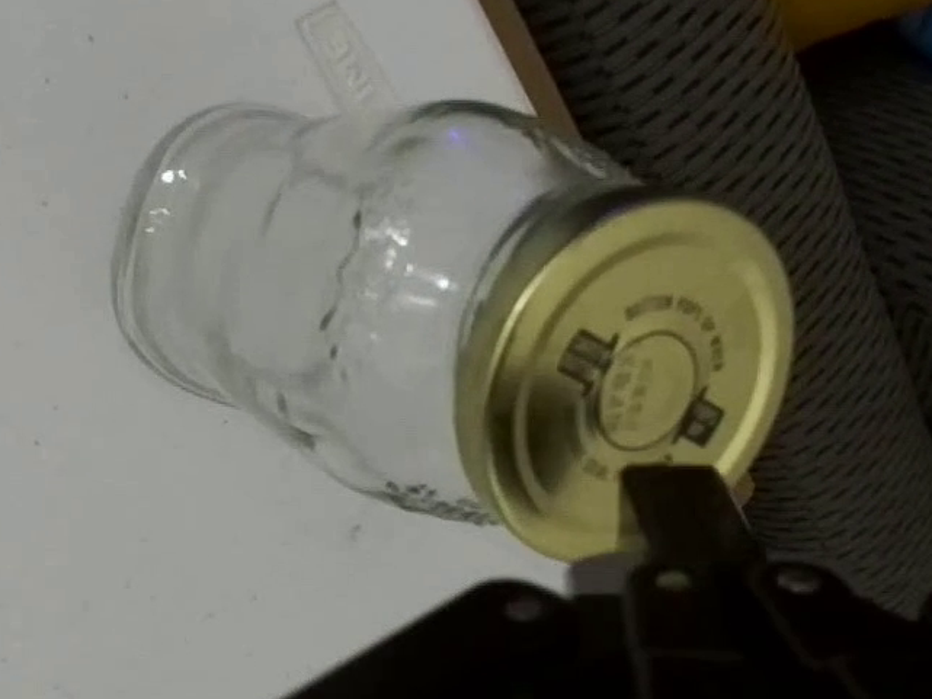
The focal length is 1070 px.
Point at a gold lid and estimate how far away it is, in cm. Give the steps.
Location: (625, 346)
Endpoints: (551, 555), (688, 199)
Size in the image = √((688 - 551)² + (555 - 199)²) = 381 px
Physical size ≈ 6.3 cm
Depth = focal length · physical size / size in the image = 1070 · 6.3 / 381 = 17.7 cm
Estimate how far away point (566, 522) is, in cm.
17.9
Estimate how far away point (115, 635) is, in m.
0.322
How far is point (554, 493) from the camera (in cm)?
17.6
